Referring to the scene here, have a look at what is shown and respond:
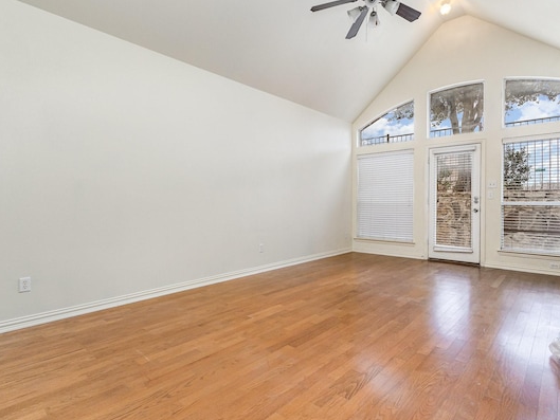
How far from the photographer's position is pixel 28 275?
8.85ft

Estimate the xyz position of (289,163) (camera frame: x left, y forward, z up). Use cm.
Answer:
(-16, 521, 79)

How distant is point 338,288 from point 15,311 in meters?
3.21

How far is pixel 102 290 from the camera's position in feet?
10.2

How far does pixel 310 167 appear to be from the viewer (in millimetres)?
5617

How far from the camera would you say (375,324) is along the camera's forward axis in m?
2.67

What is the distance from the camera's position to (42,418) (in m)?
1.52

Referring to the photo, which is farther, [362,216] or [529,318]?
[362,216]

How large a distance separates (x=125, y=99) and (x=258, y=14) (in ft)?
5.80

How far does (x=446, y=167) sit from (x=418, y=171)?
449 millimetres

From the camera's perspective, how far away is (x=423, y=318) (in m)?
2.80

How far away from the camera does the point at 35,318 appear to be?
8.93 feet

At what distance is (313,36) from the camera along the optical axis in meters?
4.12

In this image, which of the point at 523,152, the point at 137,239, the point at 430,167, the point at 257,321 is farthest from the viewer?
the point at 430,167

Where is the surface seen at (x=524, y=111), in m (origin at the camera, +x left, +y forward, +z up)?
(-3.74, 4.74, 1.51)

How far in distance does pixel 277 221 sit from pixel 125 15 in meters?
3.27

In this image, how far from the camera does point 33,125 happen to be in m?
2.70

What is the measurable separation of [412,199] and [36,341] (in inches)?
224

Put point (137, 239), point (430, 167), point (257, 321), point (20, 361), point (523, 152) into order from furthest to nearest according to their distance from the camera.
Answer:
1. point (430, 167)
2. point (523, 152)
3. point (137, 239)
4. point (257, 321)
5. point (20, 361)

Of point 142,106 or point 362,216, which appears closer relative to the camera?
point 142,106

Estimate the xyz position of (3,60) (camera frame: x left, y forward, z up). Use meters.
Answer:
(2.32, 2.56, 1.25)

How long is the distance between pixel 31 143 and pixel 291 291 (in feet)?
9.78

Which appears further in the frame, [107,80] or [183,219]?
[183,219]
